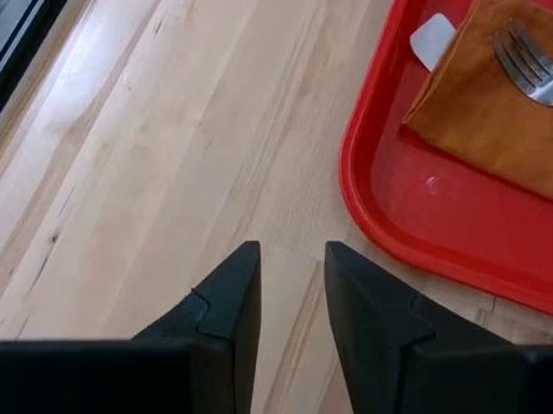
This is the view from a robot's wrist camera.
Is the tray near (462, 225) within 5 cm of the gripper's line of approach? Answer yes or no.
no
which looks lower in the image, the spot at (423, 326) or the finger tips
the spot at (423, 326)
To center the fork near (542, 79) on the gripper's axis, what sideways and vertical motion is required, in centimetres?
right by 17.4 cm and up by 3.6 cm
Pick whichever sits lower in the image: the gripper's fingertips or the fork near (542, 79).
the gripper's fingertips
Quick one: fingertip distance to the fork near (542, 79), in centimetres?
25.1 cm
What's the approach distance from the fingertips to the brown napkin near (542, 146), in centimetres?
15.2 cm
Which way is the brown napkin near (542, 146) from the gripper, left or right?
right
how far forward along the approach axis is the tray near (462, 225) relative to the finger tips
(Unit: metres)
0.138 m
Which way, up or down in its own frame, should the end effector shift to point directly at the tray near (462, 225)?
down
